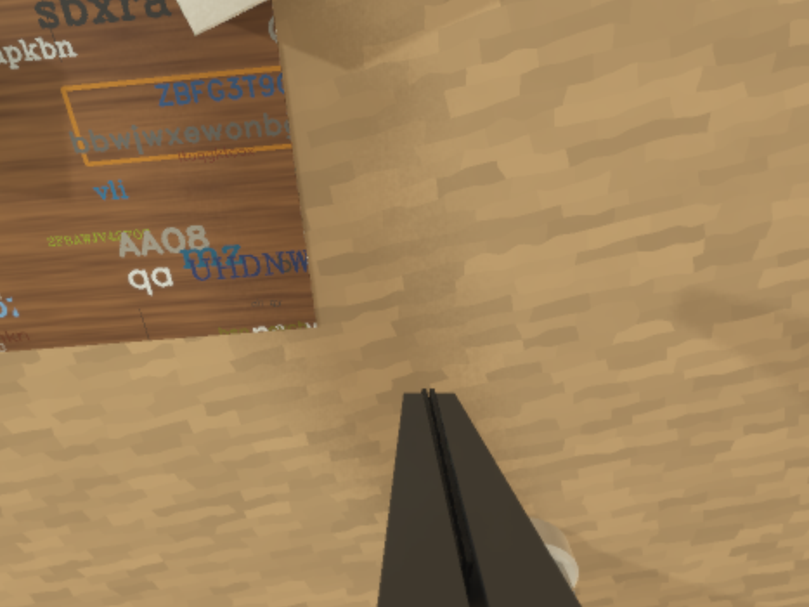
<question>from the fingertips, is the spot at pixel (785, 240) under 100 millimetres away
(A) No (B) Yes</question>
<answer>A</answer>
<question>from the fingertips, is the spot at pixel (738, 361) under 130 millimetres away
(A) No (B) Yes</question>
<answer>A</answer>
